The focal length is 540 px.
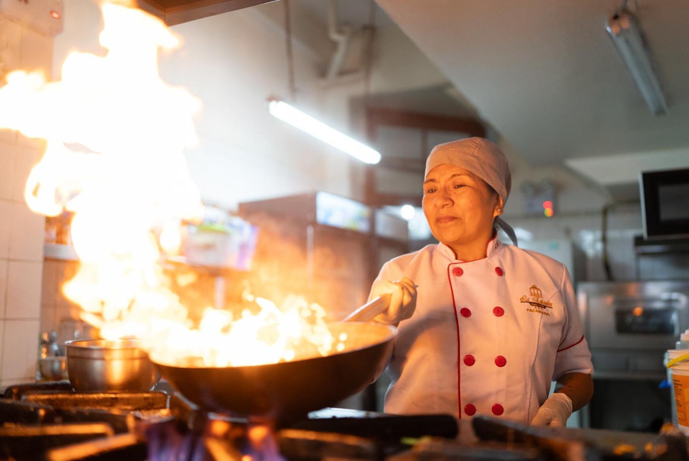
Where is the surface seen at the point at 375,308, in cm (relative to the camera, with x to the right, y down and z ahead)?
(7, 18, 122)

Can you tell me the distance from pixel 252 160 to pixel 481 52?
2992mm

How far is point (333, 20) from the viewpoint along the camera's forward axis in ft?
19.1

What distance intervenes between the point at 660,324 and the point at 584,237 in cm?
134

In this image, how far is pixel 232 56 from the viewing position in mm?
5199

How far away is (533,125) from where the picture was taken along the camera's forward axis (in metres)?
3.75

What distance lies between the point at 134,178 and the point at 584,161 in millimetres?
3757

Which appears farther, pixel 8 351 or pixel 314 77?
pixel 314 77

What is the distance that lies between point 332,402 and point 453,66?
243 cm

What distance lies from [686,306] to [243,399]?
444 centimetres

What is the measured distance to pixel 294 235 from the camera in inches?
187

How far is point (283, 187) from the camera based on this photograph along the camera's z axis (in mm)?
5691

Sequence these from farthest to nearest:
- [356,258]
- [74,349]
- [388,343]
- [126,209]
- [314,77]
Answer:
1. [314,77]
2. [356,258]
3. [126,209]
4. [74,349]
5. [388,343]

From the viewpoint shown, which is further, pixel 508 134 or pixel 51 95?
pixel 508 134

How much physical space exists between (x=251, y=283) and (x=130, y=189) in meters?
2.76

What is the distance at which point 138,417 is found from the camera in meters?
0.97

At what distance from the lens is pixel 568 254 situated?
15.3 ft

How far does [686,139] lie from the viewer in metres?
3.90

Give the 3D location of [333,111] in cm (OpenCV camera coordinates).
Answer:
(-13, -141, 639)

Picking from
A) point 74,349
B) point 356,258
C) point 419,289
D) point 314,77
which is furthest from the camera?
point 314,77

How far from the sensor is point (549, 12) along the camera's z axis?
2.35m

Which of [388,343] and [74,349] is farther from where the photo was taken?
[74,349]

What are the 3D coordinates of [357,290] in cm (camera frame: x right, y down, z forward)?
(13, 60, 541)
